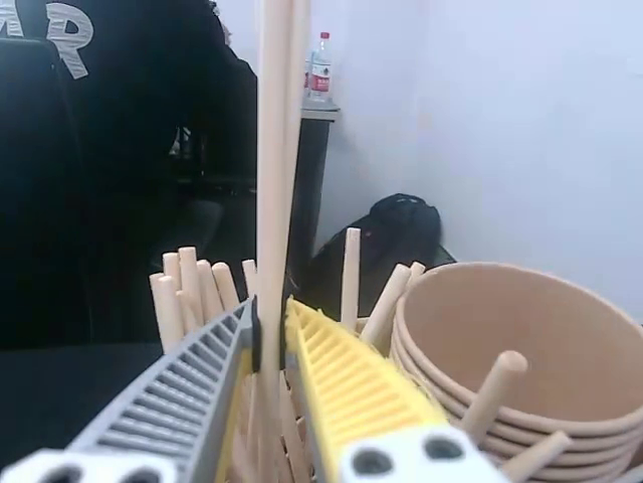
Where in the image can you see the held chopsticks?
(273, 151)

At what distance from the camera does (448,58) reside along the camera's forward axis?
109.6 centimetres

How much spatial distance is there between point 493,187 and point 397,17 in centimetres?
64.9

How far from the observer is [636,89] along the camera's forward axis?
0.673m

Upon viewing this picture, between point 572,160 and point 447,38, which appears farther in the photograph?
point 447,38

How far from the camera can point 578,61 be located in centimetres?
76.2

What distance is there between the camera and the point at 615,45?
701 mm

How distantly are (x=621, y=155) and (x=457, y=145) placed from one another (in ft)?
1.345

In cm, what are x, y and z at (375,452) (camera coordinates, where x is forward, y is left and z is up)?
(7.4, -0.9, -3.5)

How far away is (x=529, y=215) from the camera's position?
0.865m

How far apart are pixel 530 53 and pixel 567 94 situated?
0.419 feet

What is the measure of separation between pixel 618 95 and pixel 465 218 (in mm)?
410

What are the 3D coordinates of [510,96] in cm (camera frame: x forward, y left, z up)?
(90.8, -37.7, 28.7)

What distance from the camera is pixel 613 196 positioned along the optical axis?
70.8 cm

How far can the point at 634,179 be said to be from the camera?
26.66 inches

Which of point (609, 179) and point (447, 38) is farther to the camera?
point (447, 38)

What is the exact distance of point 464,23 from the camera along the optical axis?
3.400 feet
